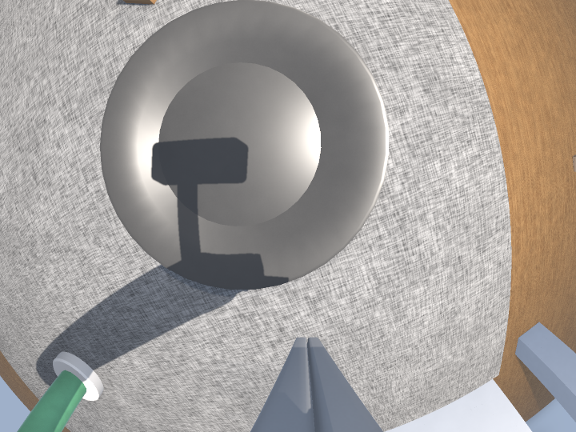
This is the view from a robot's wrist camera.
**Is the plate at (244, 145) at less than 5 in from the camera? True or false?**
false

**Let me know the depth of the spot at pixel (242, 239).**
8.6 in

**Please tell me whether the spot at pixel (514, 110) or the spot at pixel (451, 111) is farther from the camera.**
the spot at pixel (514, 110)

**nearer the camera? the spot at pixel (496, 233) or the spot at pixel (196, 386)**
the spot at pixel (496, 233)

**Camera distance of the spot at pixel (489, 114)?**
7.8 in

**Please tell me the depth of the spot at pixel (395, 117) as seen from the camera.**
7.9 in

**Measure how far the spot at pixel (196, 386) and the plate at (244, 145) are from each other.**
11.2 in

